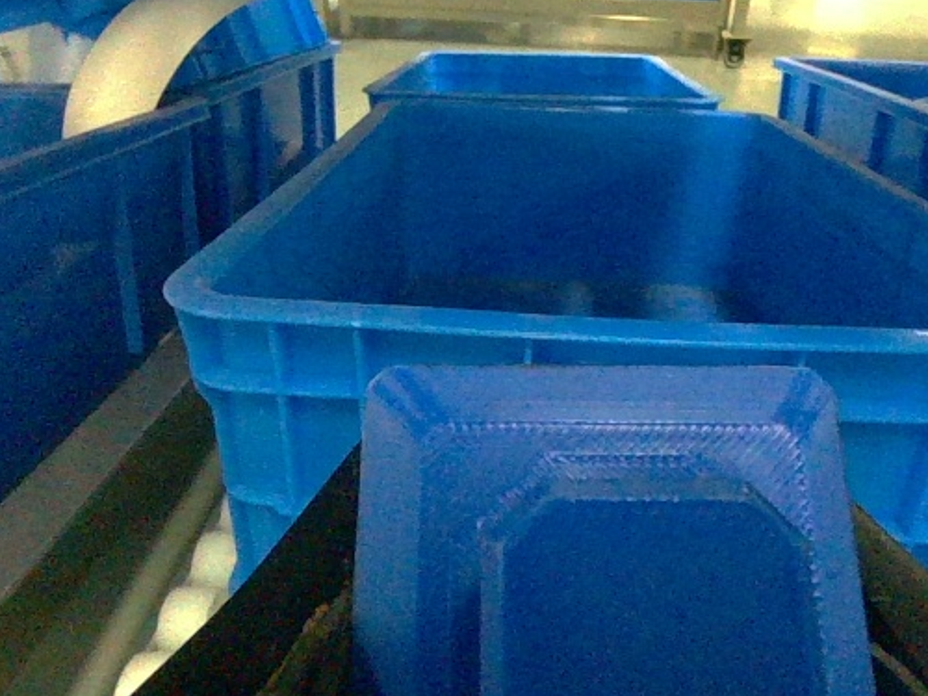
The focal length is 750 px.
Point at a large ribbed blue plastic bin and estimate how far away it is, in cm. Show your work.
Location: (581, 535)
Edge pixels: (357, 537), (852, 537)
Apparent span = 852 - 357 = 495 px
True span ≈ 4.3 cm
Distance from the camera = focal length · true span / apparent span = 750 · 4.3 / 495 = 6.5 cm
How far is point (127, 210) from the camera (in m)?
0.490
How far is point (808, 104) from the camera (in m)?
0.920
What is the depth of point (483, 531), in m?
0.062
